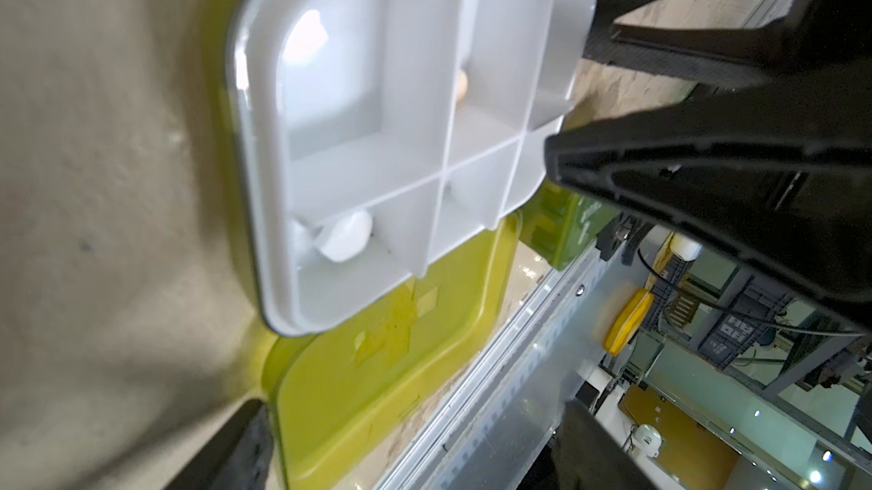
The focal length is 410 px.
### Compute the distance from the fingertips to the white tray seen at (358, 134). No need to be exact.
About 6 cm.

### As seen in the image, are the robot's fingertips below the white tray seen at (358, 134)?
Yes.

